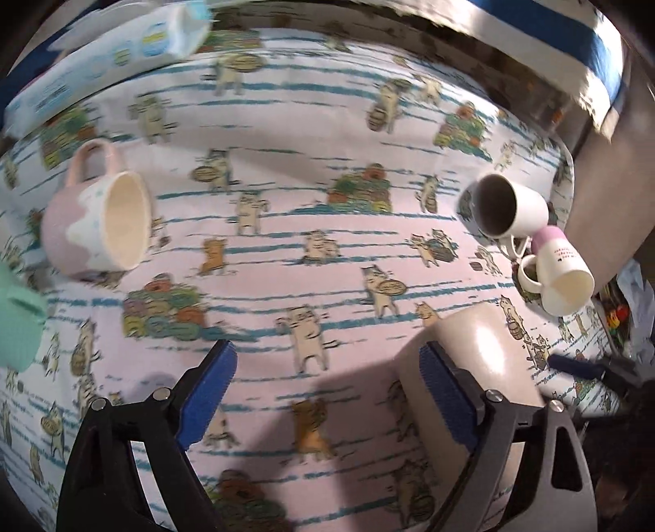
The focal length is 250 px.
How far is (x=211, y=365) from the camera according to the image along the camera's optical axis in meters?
0.086

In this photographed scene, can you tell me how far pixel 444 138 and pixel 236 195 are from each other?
22.2cm

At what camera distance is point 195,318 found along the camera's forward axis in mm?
160

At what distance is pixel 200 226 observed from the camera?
0.214 metres

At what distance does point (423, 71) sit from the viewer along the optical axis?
0.204 meters

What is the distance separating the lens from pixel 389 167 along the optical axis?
0.241 m

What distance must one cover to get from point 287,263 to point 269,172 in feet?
0.295

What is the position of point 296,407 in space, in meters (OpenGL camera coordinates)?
(-0.019, -0.084, -0.140)

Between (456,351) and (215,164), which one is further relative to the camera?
(215,164)

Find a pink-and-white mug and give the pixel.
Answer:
(94, 213)

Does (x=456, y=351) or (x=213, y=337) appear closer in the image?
(x=456, y=351)

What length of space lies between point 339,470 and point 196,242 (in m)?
0.212

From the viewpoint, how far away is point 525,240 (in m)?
0.270

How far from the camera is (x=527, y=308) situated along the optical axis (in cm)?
22.0

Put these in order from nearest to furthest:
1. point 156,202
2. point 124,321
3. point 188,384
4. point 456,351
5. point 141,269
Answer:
1. point 188,384
2. point 456,351
3. point 124,321
4. point 141,269
5. point 156,202

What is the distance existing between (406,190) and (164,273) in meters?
0.265

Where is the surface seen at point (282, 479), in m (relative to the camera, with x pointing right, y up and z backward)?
(-0.026, -0.122, -0.111)

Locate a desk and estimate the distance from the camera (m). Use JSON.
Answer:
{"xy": [287, 107], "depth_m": 0.165}

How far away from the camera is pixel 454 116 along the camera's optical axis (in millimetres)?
194
